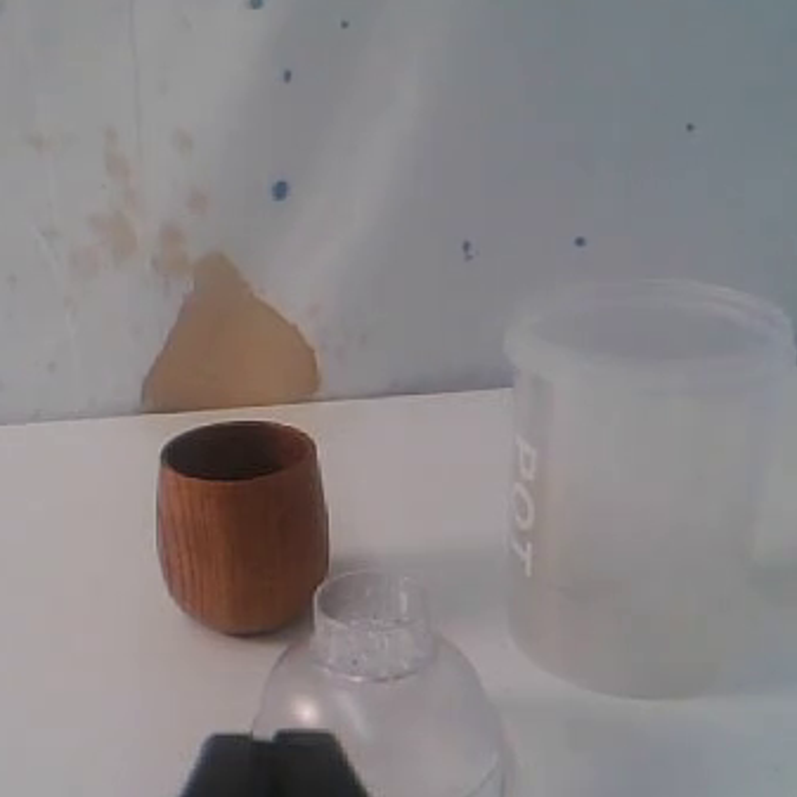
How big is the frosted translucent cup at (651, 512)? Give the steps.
Physical span ≈ 15.9 cm
Opposite edges: (651, 282), (651, 696)
Apparent span = 696 - 282 = 414 px
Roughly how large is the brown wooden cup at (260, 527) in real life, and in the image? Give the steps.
Physical span ≈ 7.2 cm
Opposite edges: (157, 527), (327, 527)
Apparent span = 327 - 157 = 170 px
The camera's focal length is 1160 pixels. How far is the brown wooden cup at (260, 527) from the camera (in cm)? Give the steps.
Depth = focal length × physical span / apparent span = 1160 × 7.2 / 170 = 49.1 cm
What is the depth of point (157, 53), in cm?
61.3
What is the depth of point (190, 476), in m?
0.505
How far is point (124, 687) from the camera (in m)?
0.464
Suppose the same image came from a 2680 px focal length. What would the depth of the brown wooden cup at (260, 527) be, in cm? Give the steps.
Depth = focal length × physical span / apparent span = 2680 × 7.2 / 170 = 113.5 cm
